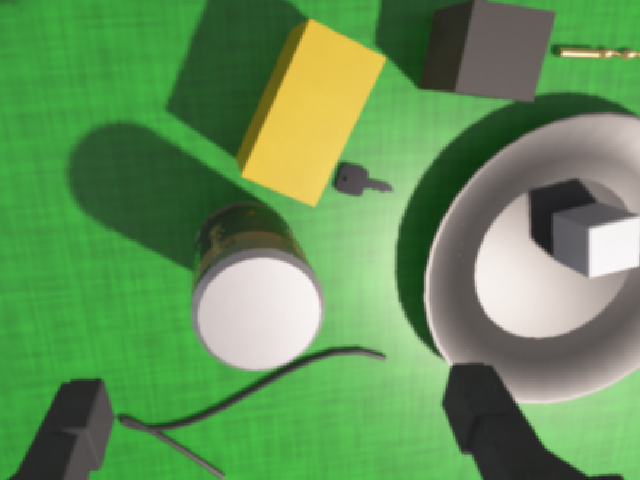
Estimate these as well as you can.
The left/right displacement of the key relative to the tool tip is 2.8 inches right.
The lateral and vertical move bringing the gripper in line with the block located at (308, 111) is 1.0 inches right and 0.8 inches up.
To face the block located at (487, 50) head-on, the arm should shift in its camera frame up.
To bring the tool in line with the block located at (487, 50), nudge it right.
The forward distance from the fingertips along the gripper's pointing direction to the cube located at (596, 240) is 7.5 inches.
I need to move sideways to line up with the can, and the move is 0.3 inches left.
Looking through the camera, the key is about 14.1 inches away.
